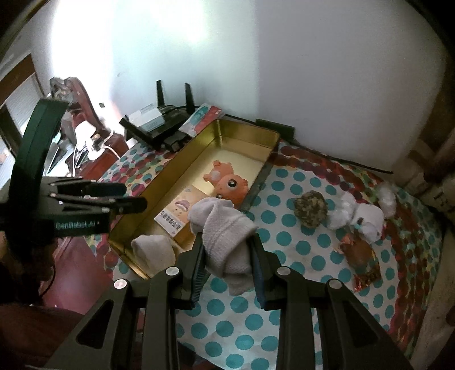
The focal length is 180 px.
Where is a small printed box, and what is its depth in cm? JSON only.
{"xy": [173, 219], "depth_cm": 25.0}
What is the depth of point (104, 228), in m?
0.114
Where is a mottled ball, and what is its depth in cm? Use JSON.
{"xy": [310, 210], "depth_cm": 22.5}
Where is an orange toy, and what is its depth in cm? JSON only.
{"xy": [221, 168], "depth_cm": 28.1}
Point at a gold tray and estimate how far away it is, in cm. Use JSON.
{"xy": [245, 145], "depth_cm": 37.1}
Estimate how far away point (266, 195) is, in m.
0.300
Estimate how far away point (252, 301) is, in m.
0.201
